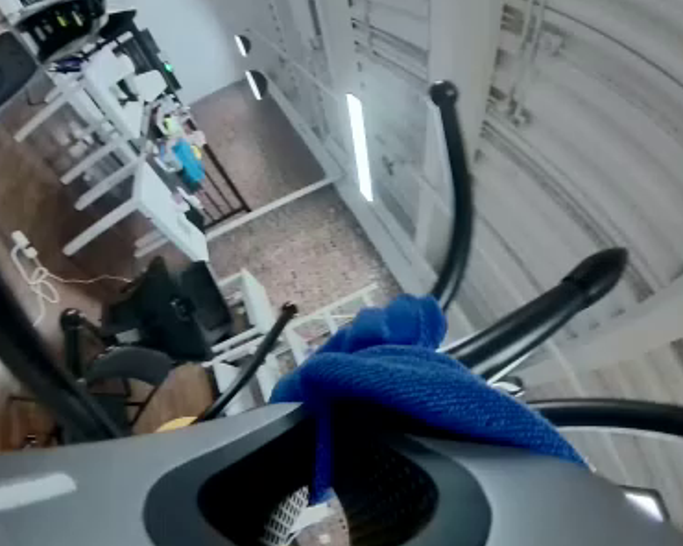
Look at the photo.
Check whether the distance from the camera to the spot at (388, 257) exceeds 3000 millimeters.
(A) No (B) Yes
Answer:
B
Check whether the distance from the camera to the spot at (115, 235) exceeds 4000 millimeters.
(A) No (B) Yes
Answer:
A
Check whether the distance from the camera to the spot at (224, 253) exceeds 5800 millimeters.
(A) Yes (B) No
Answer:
B
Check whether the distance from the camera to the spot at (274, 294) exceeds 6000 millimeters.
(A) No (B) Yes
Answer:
A
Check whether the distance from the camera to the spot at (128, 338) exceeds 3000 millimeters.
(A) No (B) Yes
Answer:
A
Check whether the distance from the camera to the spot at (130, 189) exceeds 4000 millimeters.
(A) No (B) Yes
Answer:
A
